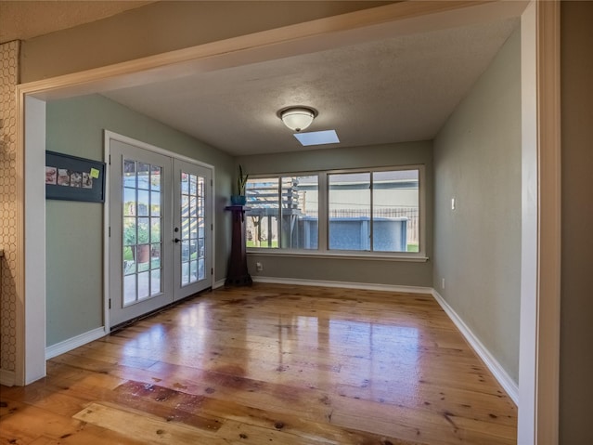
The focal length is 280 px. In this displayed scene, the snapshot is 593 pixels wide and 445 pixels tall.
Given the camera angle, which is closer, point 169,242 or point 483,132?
point 483,132

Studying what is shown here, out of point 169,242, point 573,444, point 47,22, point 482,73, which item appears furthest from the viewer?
point 169,242

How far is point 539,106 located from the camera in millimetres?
1047

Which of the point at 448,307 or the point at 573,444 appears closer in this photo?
the point at 573,444

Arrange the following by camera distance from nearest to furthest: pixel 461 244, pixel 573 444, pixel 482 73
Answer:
pixel 573 444 → pixel 482 73 → pixel 461 244

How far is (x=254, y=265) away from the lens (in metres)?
5.13

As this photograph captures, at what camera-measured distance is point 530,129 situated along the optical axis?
1092 mm

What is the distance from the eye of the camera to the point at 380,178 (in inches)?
179

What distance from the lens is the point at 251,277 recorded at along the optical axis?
5.04m

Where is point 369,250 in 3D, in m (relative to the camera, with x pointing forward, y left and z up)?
(4.59, -1.19, -0.45)

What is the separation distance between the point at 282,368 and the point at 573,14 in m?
2.43

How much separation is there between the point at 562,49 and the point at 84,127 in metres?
3.30

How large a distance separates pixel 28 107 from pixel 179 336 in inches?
85.0

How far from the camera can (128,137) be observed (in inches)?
120

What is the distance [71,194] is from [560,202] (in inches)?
128

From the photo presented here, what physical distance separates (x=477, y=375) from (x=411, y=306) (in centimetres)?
163

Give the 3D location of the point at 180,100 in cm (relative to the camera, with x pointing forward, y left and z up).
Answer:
(282, 116, 121)

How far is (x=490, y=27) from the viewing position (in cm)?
175

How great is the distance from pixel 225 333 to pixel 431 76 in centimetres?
298

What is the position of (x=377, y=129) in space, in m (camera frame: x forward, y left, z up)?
(3.73, -1.06, 1.22)

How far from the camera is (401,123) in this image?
347 cm

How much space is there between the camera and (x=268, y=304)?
377 cm

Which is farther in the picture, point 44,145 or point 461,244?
point 461,244
